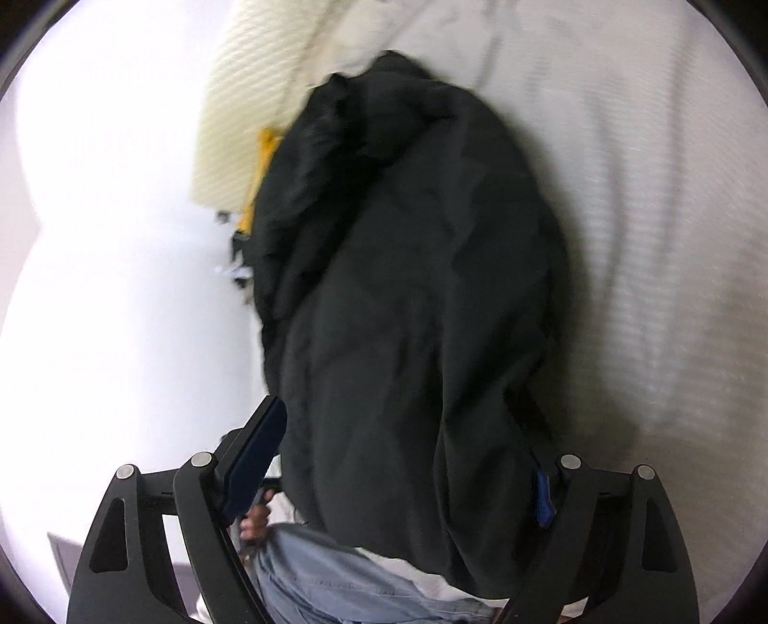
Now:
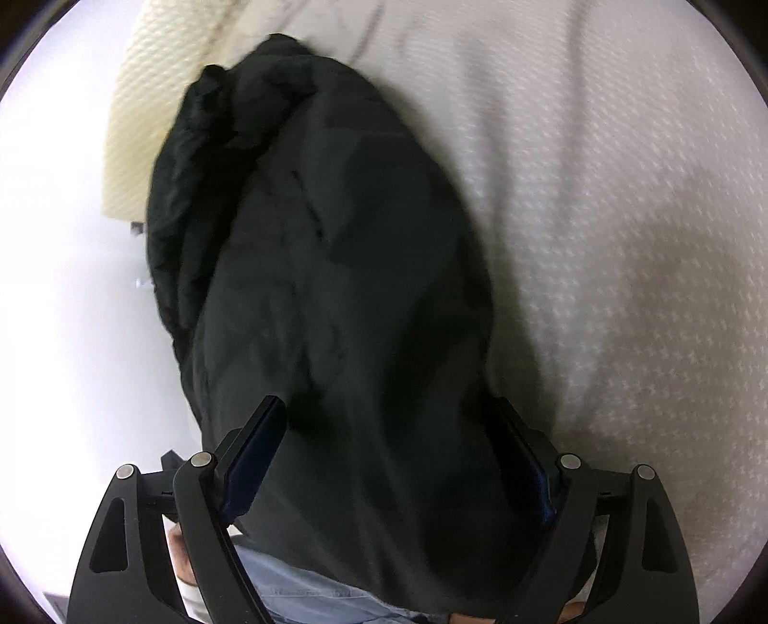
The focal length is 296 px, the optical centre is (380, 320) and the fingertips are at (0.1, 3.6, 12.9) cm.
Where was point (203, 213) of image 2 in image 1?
[325, 212]
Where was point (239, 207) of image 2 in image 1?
[362, 211]
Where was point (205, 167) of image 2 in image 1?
[334, 170]
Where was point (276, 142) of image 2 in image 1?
[407, 158]
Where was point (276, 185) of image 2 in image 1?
[408, 198]
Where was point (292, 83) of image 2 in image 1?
[426, 105]
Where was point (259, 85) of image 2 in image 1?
[392, 101]
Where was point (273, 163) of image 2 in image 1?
[403, 177]
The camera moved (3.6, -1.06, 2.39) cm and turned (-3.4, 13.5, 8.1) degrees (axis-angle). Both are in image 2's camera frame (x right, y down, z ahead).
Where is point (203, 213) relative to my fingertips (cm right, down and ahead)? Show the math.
In image 1: (325, 212)
Lens distortion: too large to triangulate
Depth by eye ≈ 24.5 cm
Right of the camera ≈ -17.8 cm
Down from the camera ≈ -10.7 cm
Offset = (right, down, depth) - fingertips = (-17.8, -10.7, 24.5) - (0.1, 3.6, 12.9) = (-17.9, -14.3, 11.6) cm
Between the fingers? no
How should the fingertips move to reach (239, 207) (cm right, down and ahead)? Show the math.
In image 1: (362, 211)
Lens distortion: too large to triangulate
Depth by eye ≈ 24.7 cm
Right of the camera ≈ -13.6 cm
Down from the camera ≈ -10.9 cm
Offset = (right, down, depth) - fingertips = (-13.6, -10.9, 24.7) - (0.1, 3.6, 12.9) = (-13.7, -14.5, 11.8) cm
Between the fingers? no
